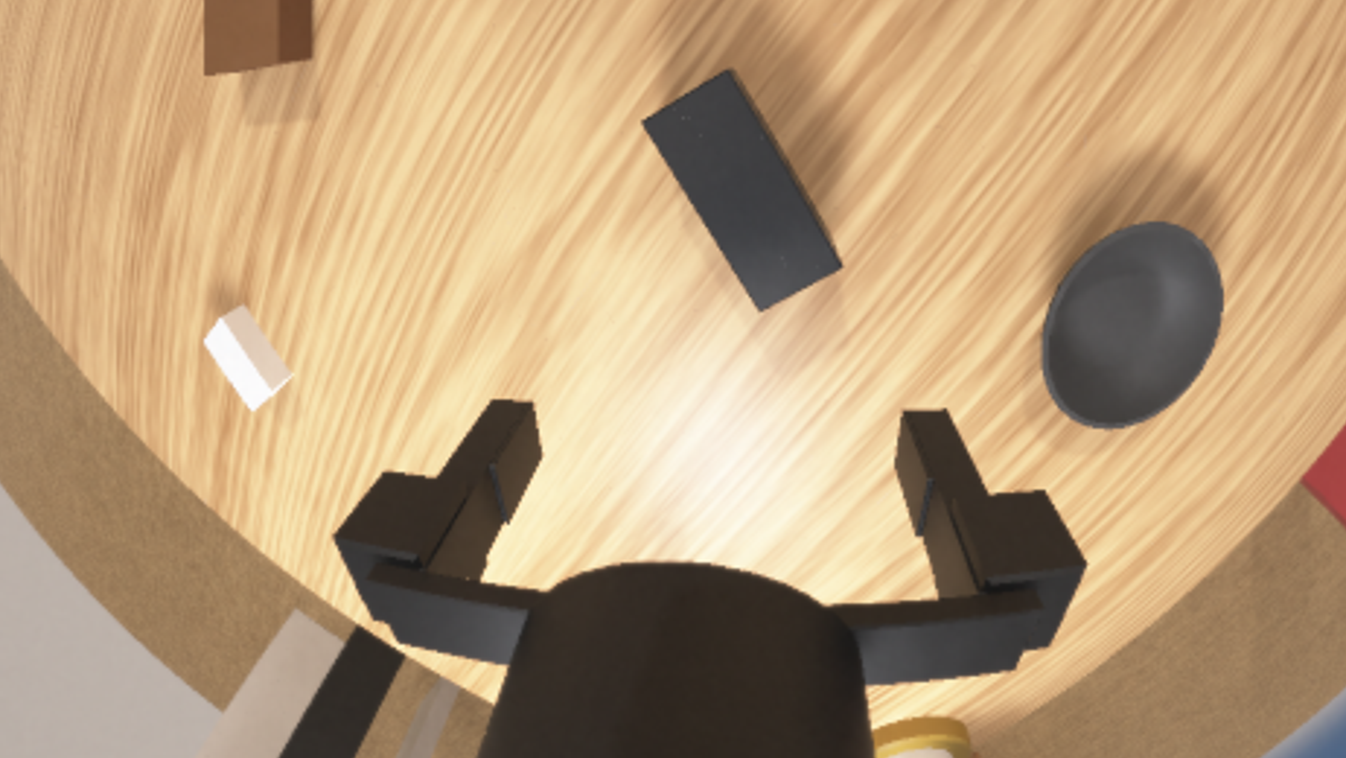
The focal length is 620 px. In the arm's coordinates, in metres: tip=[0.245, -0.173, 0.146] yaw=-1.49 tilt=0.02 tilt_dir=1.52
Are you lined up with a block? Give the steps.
Block: pixel (744, 190)
Where the gripper would land: (734, 300)
Error right in the picture ≈ 0.005 m
Error up in the picture ≈ 0.053 m
Picture right, in the arm's axes = (cos(yaw), sin(yaw)) = (cos(-1.49), sin(-1.49)) = (0.081, -0.997)
Picture up, in the arm's axes = (-sin(yaw), cos(yaw)) = (0.997, 0.081)
Move = error right · picture right + error up · picture up = 0.005 · (0.081, -0.997) + 0.053 · (0.997, 0.081) = (0.053, -0.001) m
Target = tip + move = (0.245, -0.173) + (0.053, -0.001) = (0.298, -0.174) m
Distance to move = √(0.053² + (-0.001)²) = 0.053 m
Lined up (within 0.02 m)? 0.053 ≥ 0.02, so no
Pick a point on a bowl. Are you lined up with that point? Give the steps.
Bowl: pixel (1131, 325)
Where the gripper would land: (734, 300)
Error right in the picture ≈ 0.181 m
Error up in the picture ≈ -0.007 m
Picture right, in the arm's axes = (cos(yaw), sin(yaw)) = (cos(-1.49), sin(-1.49)) = (0.081, -0.997)
Picture up, in the arm's axes = (-sin(yaw), cos(yaw)) = (0.997, 0.081)
Move = error right · picture right + error up · picture up = 0.181 · (0.081, -0.997) + (-0.007) · (0.997, 0.081) = (0.008, -0.181) m
Target = tip + move = (0.245, -0.173) + (0.008, -0.181) = (0.253, -0.354) m
Distance to move = √(0.008² + (-0.181)²) = 0.181 m
Lined up (within 0.02 m)? 0.181 ≥ 0.02, so no
